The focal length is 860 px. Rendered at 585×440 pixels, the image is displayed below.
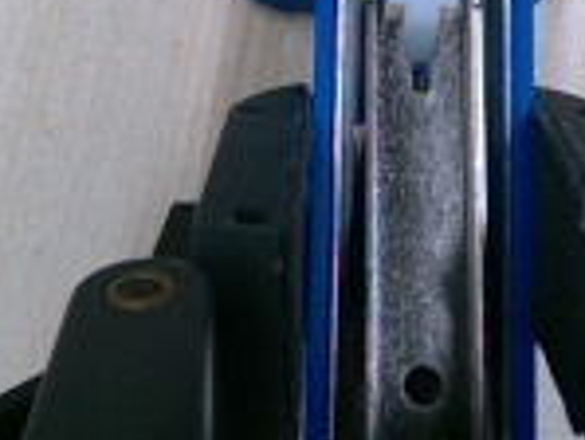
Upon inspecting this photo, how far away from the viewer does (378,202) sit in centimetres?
8.5

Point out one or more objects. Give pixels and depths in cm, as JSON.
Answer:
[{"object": "stapler", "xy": [418, 339], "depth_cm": 8.4}]

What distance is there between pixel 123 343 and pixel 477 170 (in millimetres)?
39

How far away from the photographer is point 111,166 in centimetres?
12.6

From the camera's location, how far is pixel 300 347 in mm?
81

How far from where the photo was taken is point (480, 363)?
83mm

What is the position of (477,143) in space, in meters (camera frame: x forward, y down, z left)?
(0.086, -0.008, -0.019)

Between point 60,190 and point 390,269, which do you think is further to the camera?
point 60,190

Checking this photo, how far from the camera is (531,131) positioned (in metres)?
0.087

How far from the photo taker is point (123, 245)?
126 millimetres

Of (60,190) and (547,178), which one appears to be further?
(60,190)

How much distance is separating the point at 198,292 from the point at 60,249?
60 mm

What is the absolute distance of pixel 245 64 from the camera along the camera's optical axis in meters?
0.127

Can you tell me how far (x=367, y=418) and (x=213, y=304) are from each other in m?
0.021

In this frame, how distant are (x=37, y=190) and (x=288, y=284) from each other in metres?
0.063

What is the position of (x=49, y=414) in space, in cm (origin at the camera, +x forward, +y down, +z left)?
(6.0, 1.3, 1.6)

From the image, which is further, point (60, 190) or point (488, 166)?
point (60, 190)

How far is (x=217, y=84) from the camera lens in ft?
0.417
